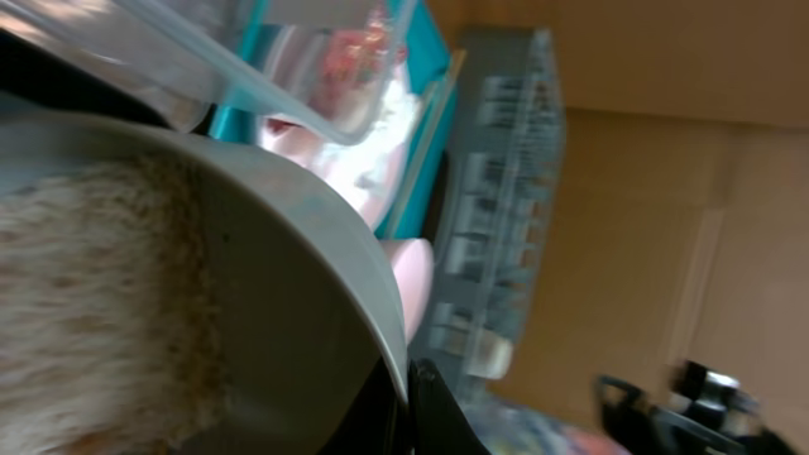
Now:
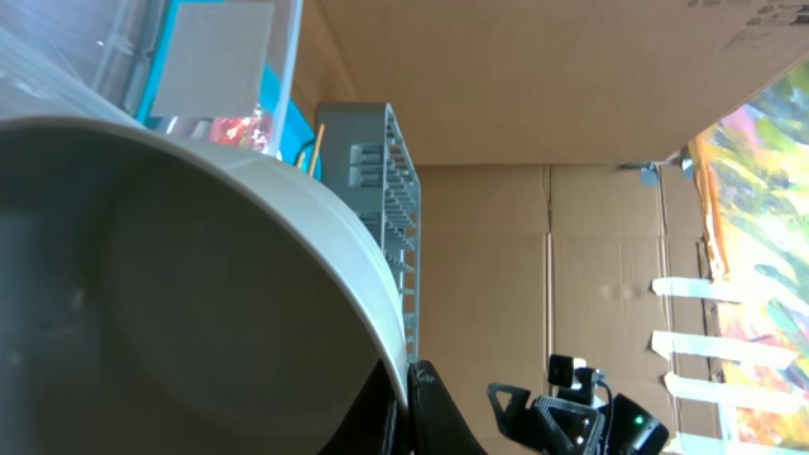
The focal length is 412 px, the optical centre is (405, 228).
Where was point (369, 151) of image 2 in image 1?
[508, 85]
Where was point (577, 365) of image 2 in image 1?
[715, 381]
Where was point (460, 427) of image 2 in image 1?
on the gripper
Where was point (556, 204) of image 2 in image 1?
[738, 174]
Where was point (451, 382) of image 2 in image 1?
[557, 348]
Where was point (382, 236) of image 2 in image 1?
[503, 184]
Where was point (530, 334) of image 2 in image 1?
[662, 320]
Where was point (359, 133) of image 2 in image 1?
[500, 63]
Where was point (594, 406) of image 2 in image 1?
[732, 435]
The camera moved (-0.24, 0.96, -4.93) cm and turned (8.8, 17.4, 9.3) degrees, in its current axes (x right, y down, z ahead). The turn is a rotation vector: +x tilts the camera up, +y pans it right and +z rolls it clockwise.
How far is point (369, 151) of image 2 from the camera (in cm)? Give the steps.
Same point in image 1: (508, 85)
Lens distortion: small
With the camera's turn undone = (508, 85) rotated by (-8.8, -17.4, -9.3) degrees = (362, 151)
Disparity in x = 362 − 369 = -7 px, too small to triangulate
Estimated depth ≈ 57.1 cm
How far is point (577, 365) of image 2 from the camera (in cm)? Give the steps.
Same point in image 1: (715, 381)
Lens distortion: small
With the camera's turn undone = (715, 381) rotated by (-8.8, -17.4, -9.3) degrees = (584, 387)
Disparity in y = 387 − 365 = 22 px
Pixels from centre = 387 − 228 = 159 px
Depth = (focal length × move down − pixels from centre × move ahead) / disparity = (412 × 0.96 − 159 × (-4.93)) / 22 = (395.52 − (-783.87)) / 22 = 1179.39 / 22 = 53.6 cm
